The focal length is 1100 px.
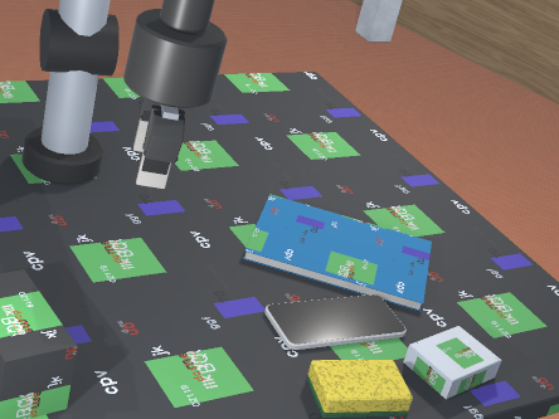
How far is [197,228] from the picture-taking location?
140.9 centimetres

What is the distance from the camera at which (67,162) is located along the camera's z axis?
1.412 metres

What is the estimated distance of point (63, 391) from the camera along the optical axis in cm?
106.1

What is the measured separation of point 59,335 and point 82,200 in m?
0.387

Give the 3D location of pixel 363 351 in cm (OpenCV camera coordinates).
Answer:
(9.6, 16.3, 126.2)

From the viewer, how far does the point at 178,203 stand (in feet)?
4.762

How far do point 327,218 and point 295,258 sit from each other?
0.406 ft

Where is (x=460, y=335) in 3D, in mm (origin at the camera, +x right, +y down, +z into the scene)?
(211, 147, 1283)

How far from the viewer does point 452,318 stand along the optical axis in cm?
136.0

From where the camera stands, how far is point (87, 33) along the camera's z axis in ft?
4.404

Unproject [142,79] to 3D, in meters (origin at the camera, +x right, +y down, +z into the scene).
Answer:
(-0.120, -0.114, 0.963)

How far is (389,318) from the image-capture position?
51.76 inches

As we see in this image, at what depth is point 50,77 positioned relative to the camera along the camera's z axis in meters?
1.388

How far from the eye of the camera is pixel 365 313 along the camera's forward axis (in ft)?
4.307

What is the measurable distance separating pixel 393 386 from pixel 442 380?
73 mm
